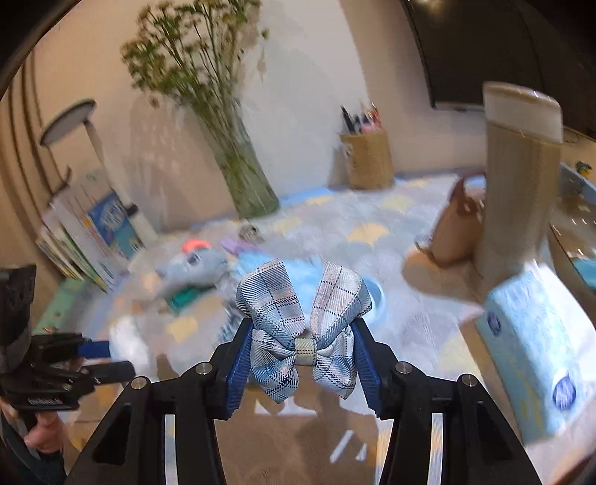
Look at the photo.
Distance (the blue plaid bow at (276, 302), the pen holder at (369, 160)):
34.7 centimetres
Distance (the brown bag at (455, 231), the point at (363, 228)):
14.3 centimetres
Distance (the point at (113, 322), the point at (351, 286)):
45.9 centimetres
Distance (the point at (485, 205), the point at (178, 269)):
36.5 centimetres
Distance (the point at (358, 230), the point at (136, 318)):
39.9 centimetres
distance from camera to the pen holder at (369, 160):
36.1 centimetres
